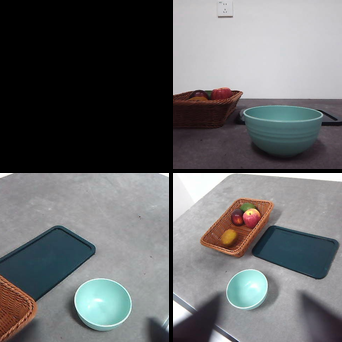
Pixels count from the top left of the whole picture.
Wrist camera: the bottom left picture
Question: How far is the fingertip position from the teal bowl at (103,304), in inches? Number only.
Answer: 15.8

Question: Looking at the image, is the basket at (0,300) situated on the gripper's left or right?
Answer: left

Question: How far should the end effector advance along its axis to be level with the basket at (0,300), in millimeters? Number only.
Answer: 327

